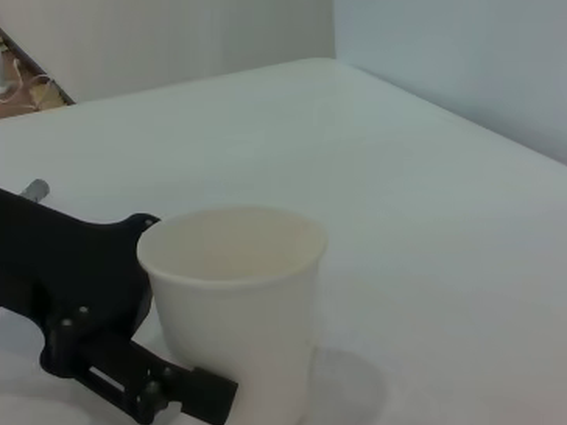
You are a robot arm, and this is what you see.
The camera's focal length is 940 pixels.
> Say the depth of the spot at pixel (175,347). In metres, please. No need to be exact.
0.35
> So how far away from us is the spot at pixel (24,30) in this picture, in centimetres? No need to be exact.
247
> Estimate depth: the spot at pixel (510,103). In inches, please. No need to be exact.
26
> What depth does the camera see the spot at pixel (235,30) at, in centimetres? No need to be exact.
122
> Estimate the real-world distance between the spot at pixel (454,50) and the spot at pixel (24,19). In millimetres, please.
1961
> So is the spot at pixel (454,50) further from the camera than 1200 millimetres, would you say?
No
